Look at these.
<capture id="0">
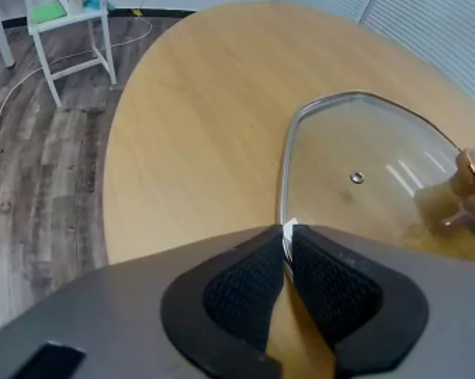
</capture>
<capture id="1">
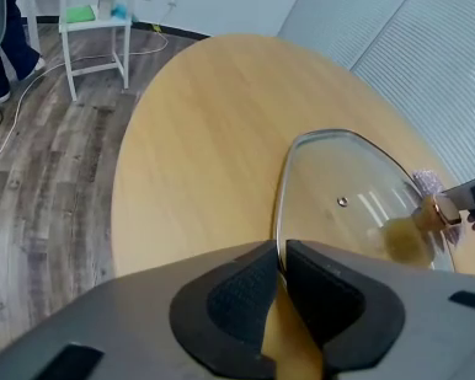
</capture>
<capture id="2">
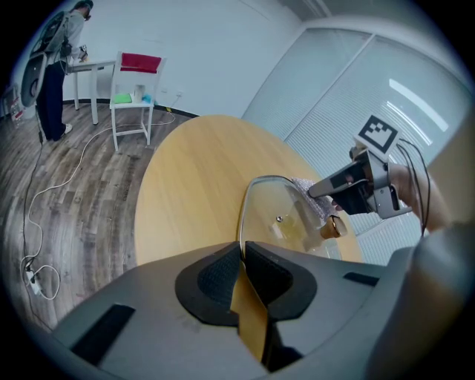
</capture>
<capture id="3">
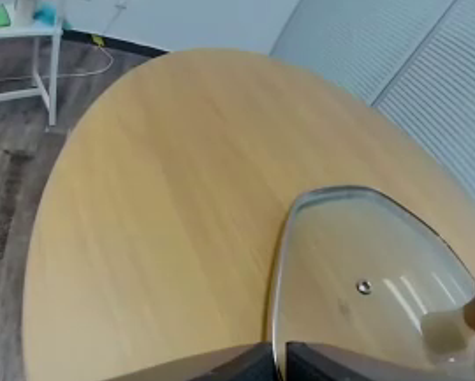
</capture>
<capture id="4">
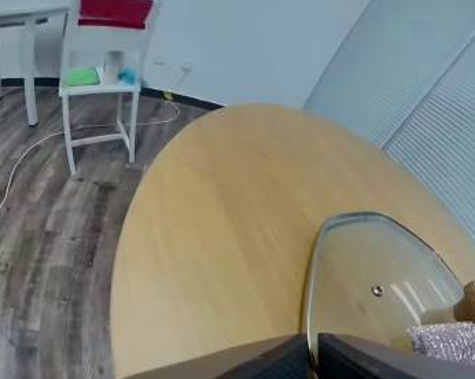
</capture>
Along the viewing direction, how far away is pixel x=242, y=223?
Roughly 15.8 cm
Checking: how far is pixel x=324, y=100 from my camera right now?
Roughly 161.8 cm
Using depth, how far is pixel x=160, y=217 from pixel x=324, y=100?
Roughly 182.2 cm
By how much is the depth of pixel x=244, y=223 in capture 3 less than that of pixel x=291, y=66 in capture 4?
162.7 cm
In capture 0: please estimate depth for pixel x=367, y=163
Roughly 15.9 cm
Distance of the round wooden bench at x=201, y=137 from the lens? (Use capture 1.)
Roughly 14.9 cm
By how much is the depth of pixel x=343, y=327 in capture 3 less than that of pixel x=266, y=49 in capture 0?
9.8 cm
